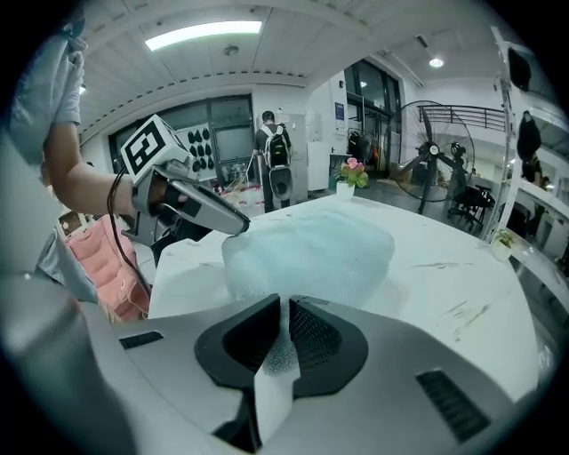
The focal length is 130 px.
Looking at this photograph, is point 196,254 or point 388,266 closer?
point 388,266

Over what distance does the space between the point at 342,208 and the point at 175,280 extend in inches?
18.58

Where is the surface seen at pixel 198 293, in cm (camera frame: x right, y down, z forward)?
(-12.3, 9.0, 16.1)

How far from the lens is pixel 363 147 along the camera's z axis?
2.852m

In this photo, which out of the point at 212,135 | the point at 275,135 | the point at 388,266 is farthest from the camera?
the point at 212,135

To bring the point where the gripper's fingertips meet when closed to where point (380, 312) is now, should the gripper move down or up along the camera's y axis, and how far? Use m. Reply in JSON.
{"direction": "down", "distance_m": 0.043}

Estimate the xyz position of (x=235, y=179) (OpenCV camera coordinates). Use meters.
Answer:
(-1.155, -1.157, 2.878)

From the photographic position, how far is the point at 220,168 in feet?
8.804

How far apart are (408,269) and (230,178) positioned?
3283 millimetres

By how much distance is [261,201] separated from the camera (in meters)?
2.607

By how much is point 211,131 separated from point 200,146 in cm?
40.3

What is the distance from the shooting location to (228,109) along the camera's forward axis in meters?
2.230

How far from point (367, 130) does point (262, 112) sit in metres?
3.411

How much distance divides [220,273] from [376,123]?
5818 mm

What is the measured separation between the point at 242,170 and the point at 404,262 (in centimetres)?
324.8

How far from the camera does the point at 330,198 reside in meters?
0.525

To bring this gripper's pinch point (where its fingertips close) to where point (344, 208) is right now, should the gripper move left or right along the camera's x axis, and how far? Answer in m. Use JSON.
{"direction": "right", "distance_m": 0.203}

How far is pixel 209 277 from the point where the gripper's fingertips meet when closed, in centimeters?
14.1

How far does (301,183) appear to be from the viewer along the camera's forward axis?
2.740 metres

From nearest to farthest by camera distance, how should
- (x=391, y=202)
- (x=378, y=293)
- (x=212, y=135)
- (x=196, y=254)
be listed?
(x=378, y=293)
(x=196, y=254)
(x=391, y=202)
(x=212, y=135)

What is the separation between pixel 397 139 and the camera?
386.4cm

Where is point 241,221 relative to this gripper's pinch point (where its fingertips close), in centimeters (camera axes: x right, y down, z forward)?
(-4.8, -6.4, 5.7)

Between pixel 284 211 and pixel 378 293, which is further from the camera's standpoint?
pixel 284 211

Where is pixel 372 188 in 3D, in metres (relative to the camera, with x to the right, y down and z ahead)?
(2.064, -0.978, 2.774)

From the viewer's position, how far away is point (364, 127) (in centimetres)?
325.0

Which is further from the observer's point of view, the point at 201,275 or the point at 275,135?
the point at 275,135

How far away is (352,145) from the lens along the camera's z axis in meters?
3.032
